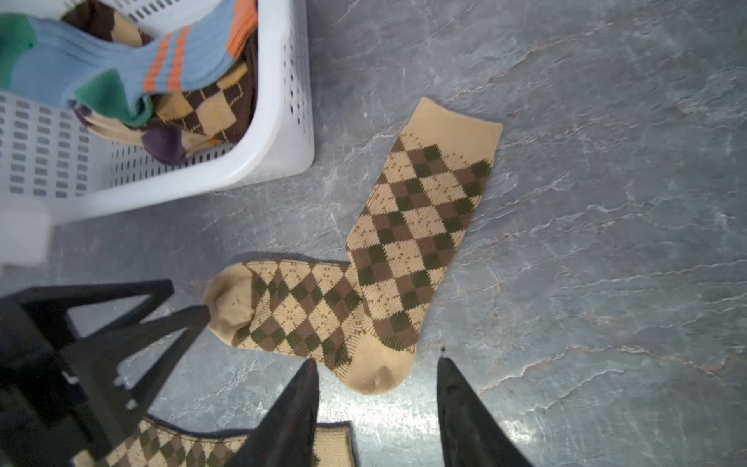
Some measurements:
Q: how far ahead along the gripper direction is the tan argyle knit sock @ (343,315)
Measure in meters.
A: 0.094
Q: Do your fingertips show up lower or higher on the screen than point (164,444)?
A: higher
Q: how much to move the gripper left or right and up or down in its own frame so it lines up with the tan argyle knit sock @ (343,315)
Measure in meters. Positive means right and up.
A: [-0.026, -0.063]
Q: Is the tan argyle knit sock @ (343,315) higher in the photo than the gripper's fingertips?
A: yes
